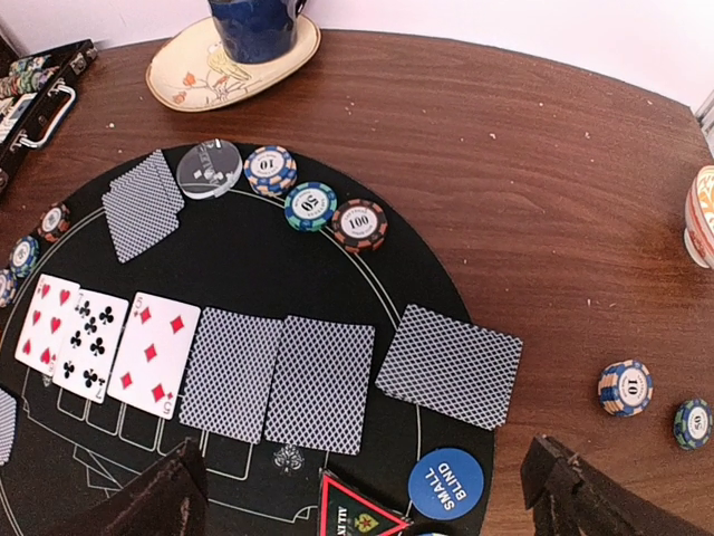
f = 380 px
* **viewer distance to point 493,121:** 33.4 centimeters.
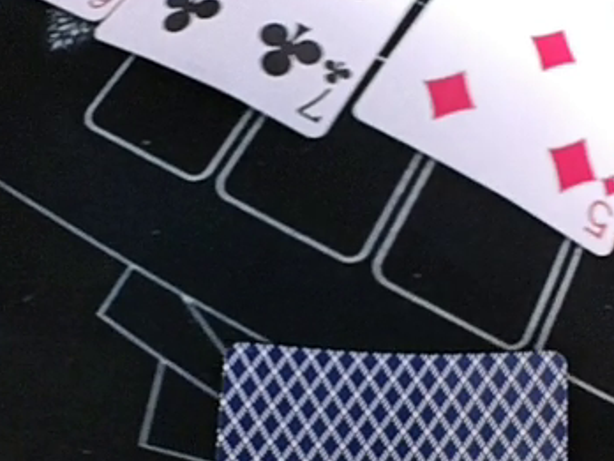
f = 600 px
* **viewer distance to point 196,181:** 11.9 centimeters.
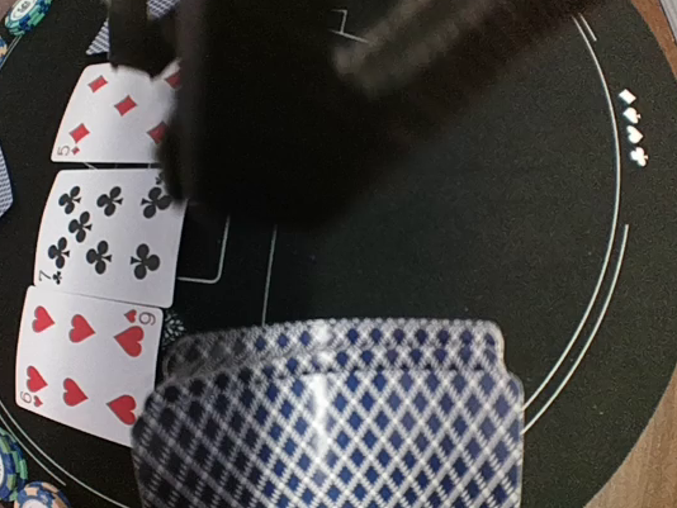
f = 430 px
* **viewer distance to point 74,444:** 15.7 centimeters.
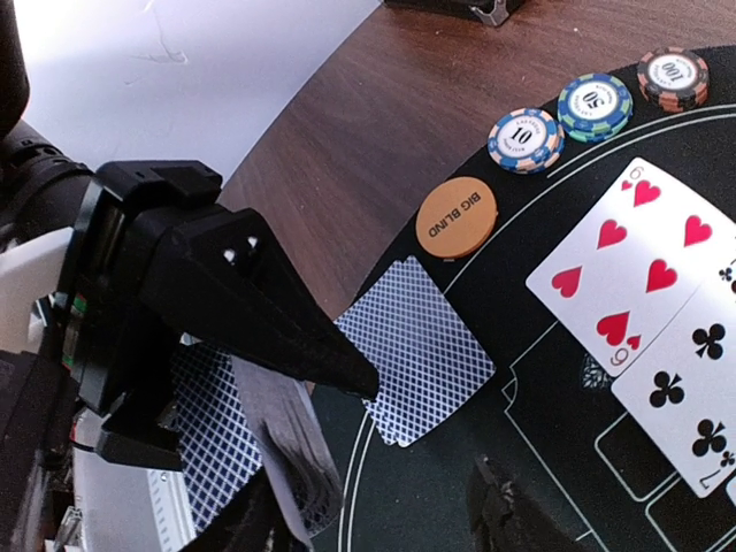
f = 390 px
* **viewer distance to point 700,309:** 11.5 centimeters.
